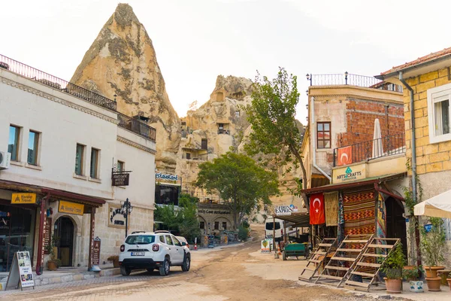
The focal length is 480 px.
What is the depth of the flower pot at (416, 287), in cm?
1195.3
